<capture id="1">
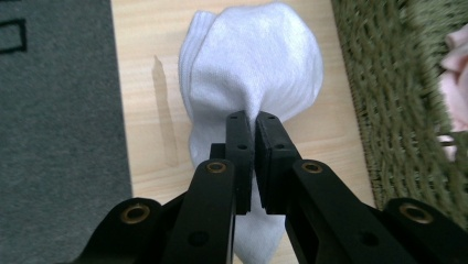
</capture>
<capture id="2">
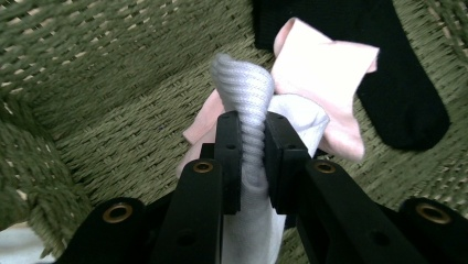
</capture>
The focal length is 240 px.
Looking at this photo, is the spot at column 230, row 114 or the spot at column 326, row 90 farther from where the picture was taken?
The spot at column 326, row 90.
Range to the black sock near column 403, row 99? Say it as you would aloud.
Nine inches.
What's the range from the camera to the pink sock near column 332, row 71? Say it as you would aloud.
Eight inches.
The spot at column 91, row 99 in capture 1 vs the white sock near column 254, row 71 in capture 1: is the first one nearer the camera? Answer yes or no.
No.
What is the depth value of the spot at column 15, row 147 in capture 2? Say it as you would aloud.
Five inches.
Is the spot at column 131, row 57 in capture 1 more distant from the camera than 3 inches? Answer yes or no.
Yes.
